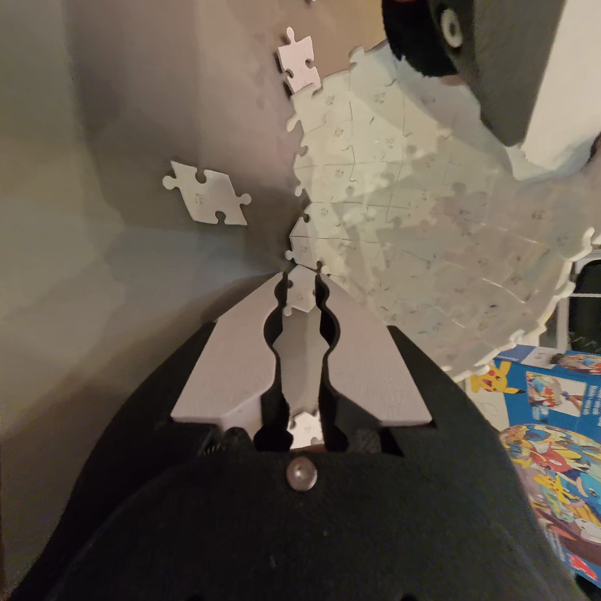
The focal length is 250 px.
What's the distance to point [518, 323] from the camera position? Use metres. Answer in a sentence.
Point [518, 323] appears at a camera distance of 0.101 m.
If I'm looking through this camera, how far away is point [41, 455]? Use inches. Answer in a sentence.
In camera coordinates, point [41, 455] has a depth of 3.9 in.
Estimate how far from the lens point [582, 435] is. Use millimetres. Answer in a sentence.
From the viewpoint of this photo, point [582, 435] is 207 mm away.
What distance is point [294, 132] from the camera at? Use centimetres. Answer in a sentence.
Measured from the camera, point [294, 132] is 15.7 cm away.
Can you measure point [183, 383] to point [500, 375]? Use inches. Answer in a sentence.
The real-world distance between point [183, 383] and point [500, 375] is approximately 11.6 in.
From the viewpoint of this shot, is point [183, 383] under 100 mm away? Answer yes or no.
yes
